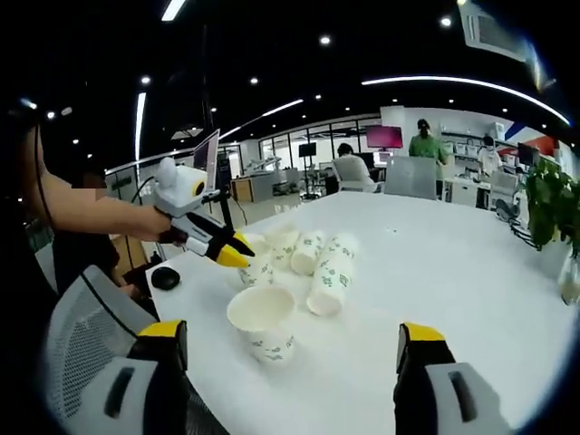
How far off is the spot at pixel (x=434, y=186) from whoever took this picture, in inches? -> 44.7
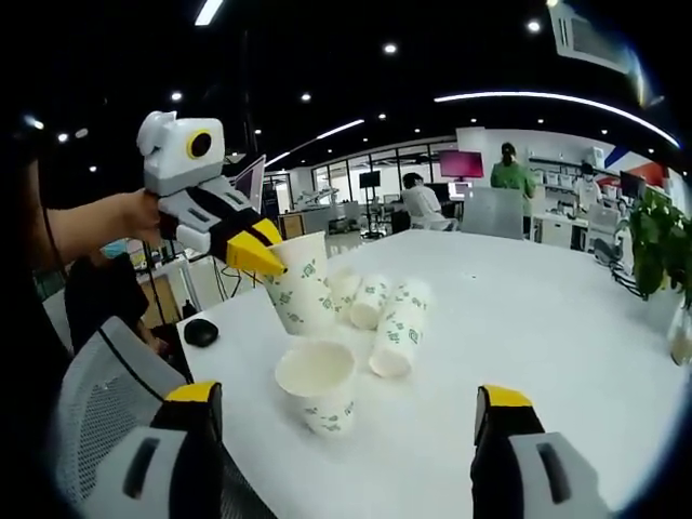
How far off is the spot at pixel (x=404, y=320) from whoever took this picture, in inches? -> 10.8
